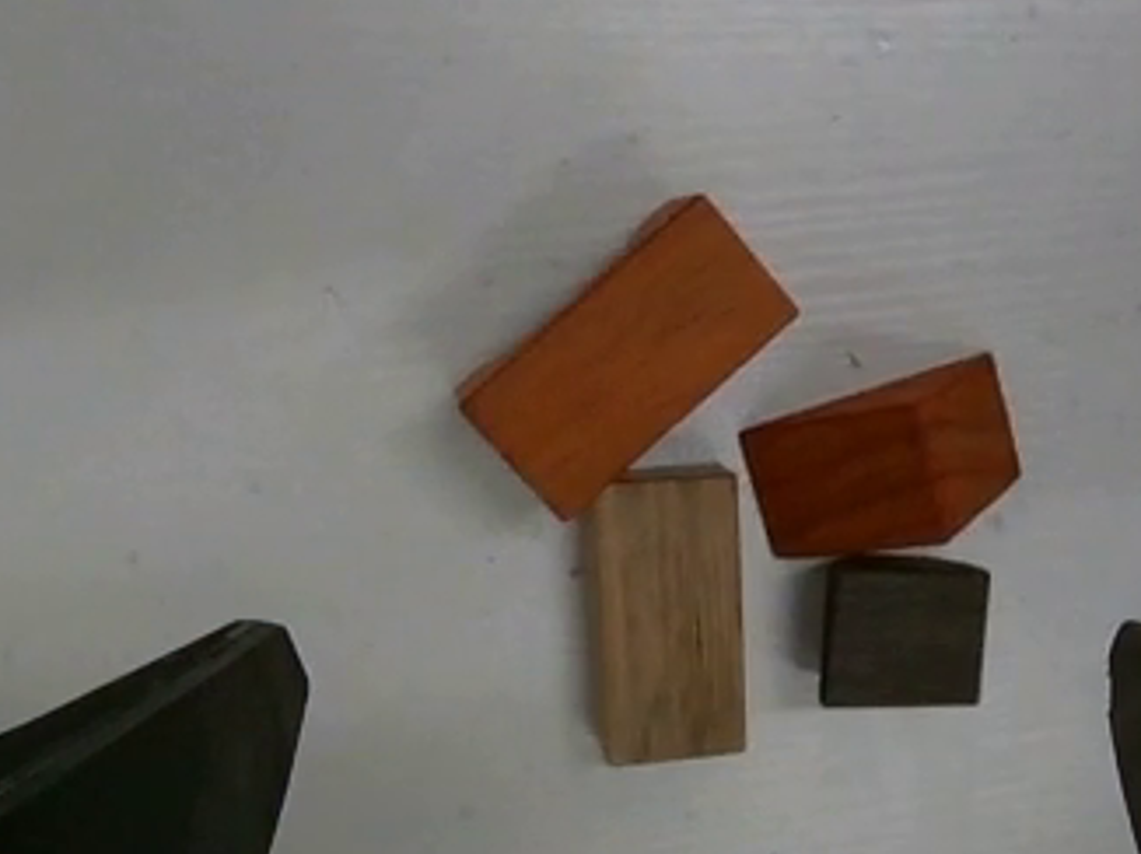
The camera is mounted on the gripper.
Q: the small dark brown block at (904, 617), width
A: Approx. 3.5 centimeters.
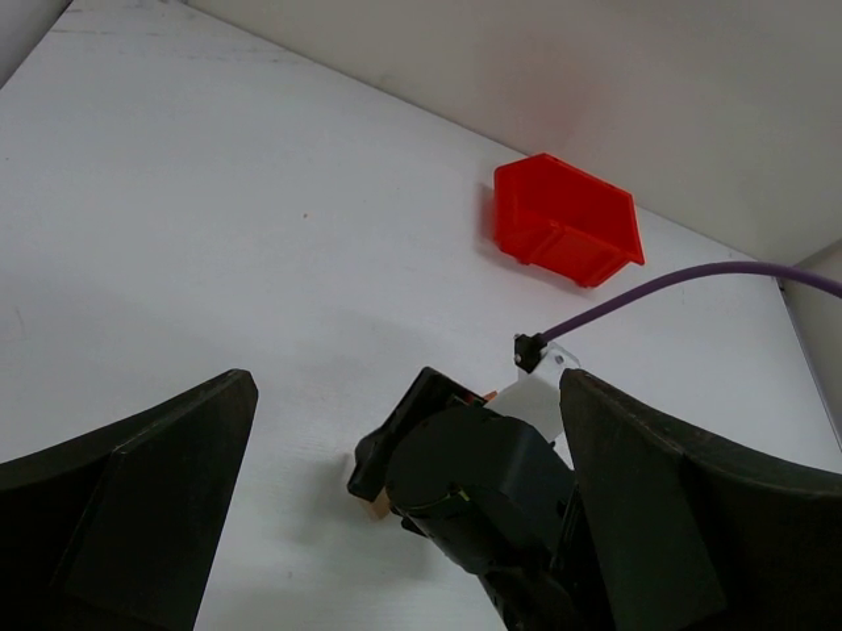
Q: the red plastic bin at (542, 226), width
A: Approx. 13.4 centimeters.
